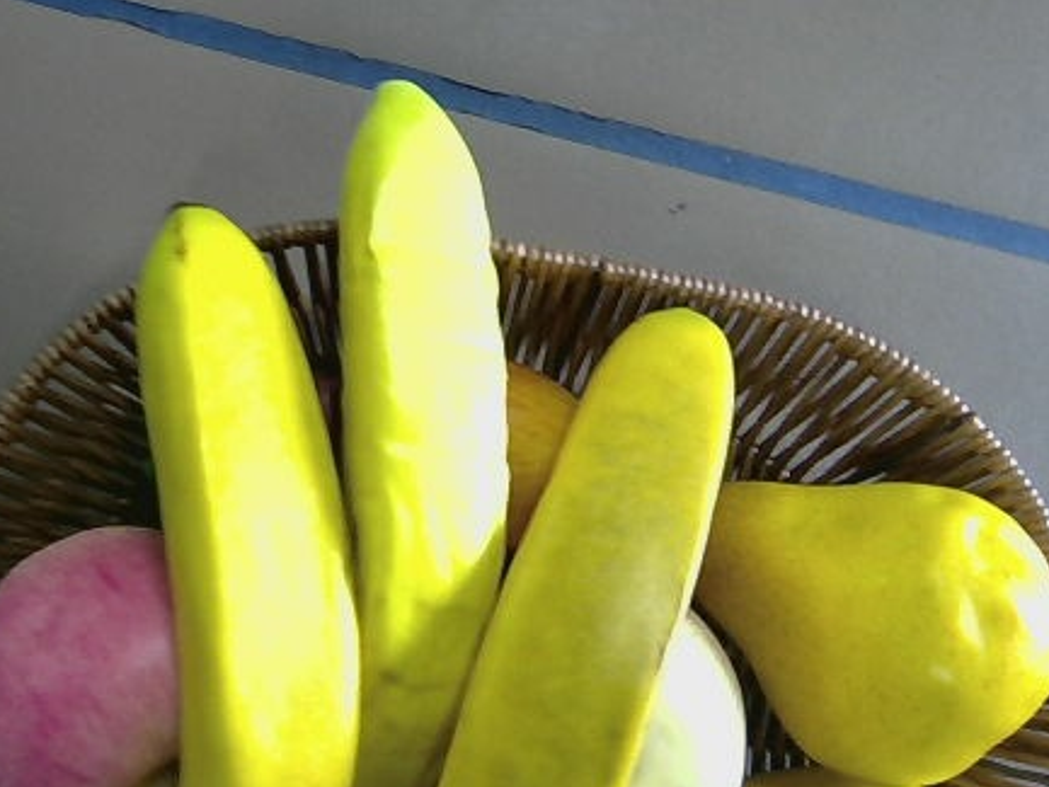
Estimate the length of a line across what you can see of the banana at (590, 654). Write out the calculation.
Physical size ≈ 3.5 cm
Opposite edges: (492, 622), (655, 676)
Apparent size = √((655 − 492)² + (676 − 622)²) = 172 px
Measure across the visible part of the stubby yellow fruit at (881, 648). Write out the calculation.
Physical size ≈ 7.3 cm
Opposite edges: (881, 483), (881, 780)
Apparent size = 780 − 483 = 297 px
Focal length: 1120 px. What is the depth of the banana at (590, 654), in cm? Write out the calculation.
Distance from the camera = focal length × physical size ÷ apparent size = 1120 × 3.5 ÷ 172 = 22.8 cm
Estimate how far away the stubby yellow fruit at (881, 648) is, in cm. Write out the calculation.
Distance from the camera = focal length × physical size ÷ apparent size = 1120 × 7.3 ÷ 297 = 27.5 cm
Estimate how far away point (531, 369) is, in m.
0.329
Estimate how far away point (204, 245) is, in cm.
26.5
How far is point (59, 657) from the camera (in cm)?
25.3
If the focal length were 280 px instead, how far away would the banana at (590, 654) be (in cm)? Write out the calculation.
Distance from the camera = focal length × physical size ÷ apparent size = 280 × 3.5 ÷ 172 = 5.7 cm
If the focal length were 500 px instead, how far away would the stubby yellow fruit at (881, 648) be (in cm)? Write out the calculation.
Distance from the camera = focal length × physical size ÷ apparent size = 500 × 7.3 ÷ 297 = 12.3 cm
